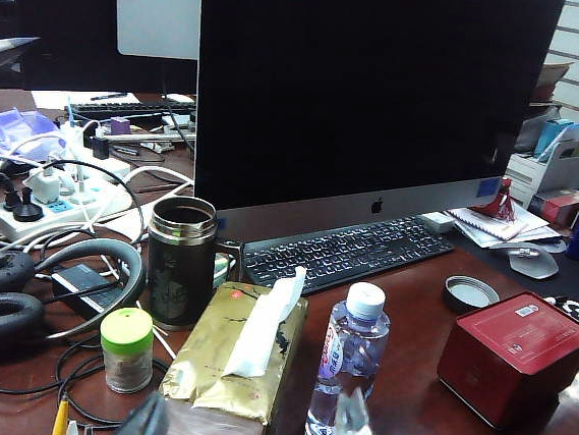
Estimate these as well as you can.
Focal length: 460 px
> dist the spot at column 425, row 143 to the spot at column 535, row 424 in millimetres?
441 millimeters
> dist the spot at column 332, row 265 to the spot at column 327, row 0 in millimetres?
401 millimeters
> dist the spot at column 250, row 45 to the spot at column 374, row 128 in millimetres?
246 millimeters
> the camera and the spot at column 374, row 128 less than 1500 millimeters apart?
yes
